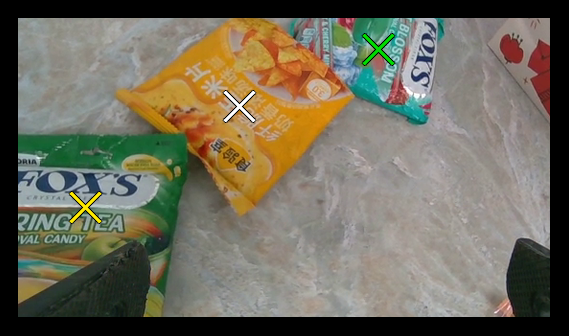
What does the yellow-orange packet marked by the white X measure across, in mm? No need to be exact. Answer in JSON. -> {"result_mm": 124}
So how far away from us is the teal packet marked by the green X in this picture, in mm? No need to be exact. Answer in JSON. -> {"result_mm": 341}
